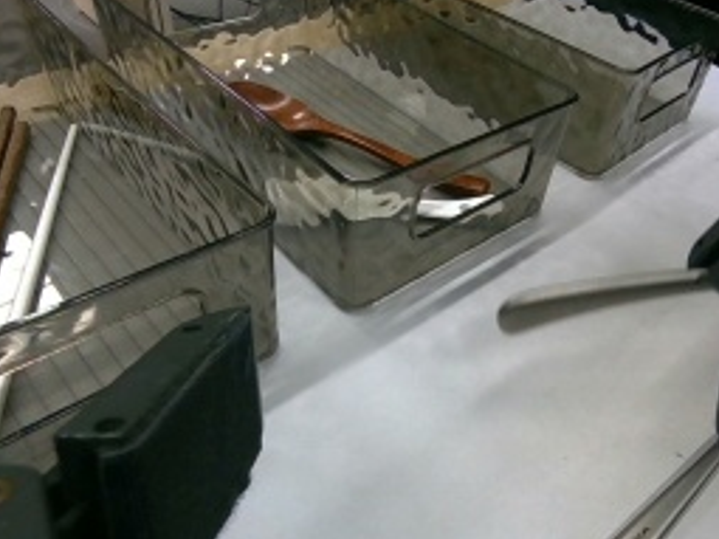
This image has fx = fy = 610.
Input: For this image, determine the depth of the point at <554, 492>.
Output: about 23.2 centimeters
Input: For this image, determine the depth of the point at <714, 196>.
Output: about 38.9 centimeters
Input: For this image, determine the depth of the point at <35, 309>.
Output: about 29.2 centimeters
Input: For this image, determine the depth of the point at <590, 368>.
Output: about 27.8 centimeters
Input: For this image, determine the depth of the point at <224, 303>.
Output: about 23.7 centimeters
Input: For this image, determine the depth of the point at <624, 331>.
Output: about 29.7 centimeters
